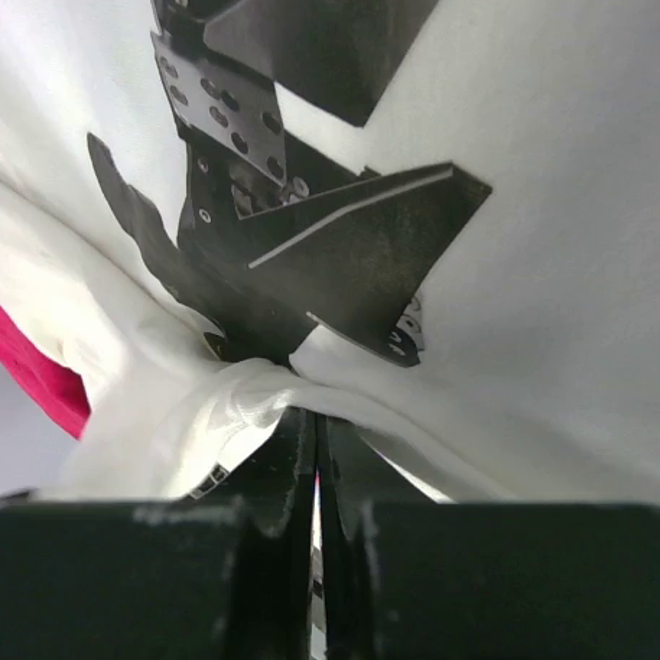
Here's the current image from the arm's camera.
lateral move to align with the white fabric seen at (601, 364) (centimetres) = 4.0 right
